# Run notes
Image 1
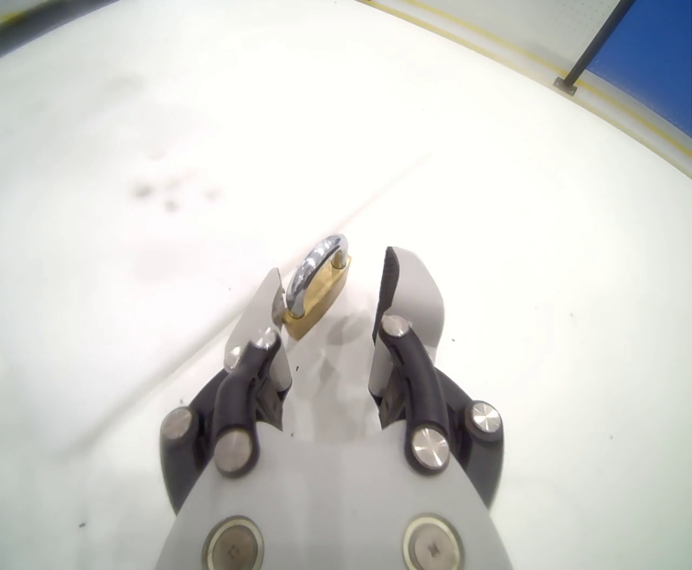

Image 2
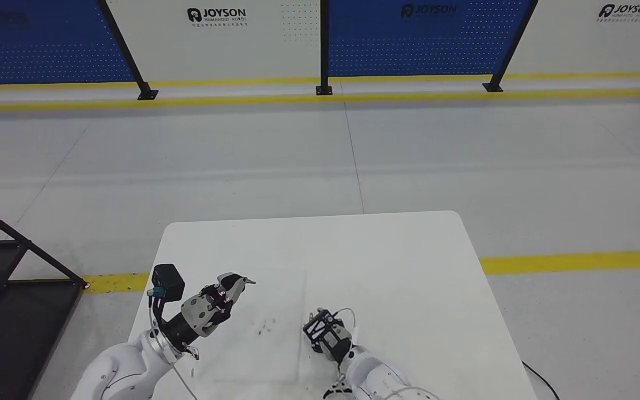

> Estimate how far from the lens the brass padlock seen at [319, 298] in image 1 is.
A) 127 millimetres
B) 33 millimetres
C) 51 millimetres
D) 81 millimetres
A
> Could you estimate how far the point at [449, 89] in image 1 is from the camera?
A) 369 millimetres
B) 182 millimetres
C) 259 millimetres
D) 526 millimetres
C
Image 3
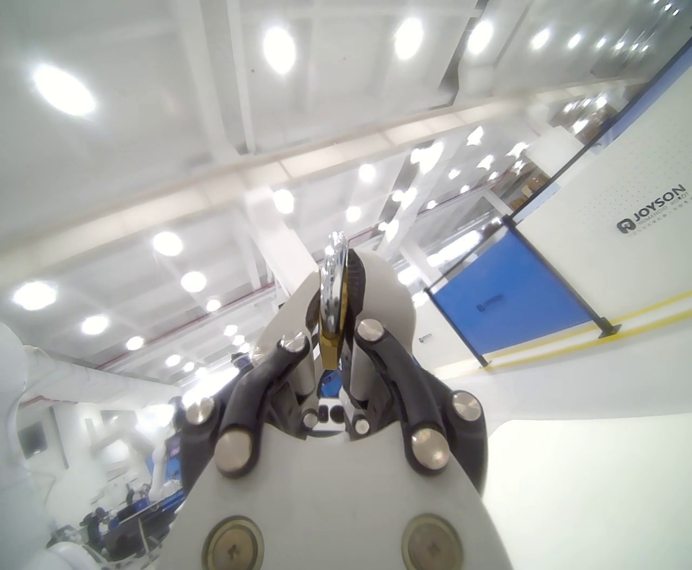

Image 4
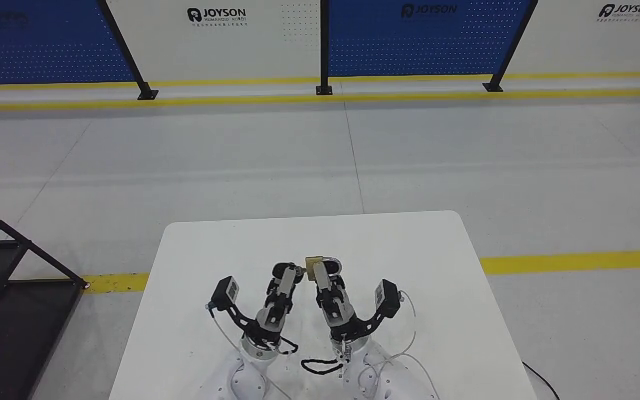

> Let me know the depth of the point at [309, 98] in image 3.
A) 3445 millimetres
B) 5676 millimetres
A
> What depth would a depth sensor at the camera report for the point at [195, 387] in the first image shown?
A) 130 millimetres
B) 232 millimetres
A
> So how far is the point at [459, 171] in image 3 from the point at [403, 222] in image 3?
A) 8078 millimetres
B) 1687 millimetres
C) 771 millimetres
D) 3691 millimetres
B
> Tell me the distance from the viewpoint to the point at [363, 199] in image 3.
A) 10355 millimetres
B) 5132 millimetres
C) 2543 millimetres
B
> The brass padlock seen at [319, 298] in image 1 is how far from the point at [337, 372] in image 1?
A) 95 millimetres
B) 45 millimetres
B
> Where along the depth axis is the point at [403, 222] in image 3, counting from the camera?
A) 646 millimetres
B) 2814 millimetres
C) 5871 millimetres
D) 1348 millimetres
C
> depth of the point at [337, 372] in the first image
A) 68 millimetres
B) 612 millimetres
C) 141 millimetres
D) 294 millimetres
C
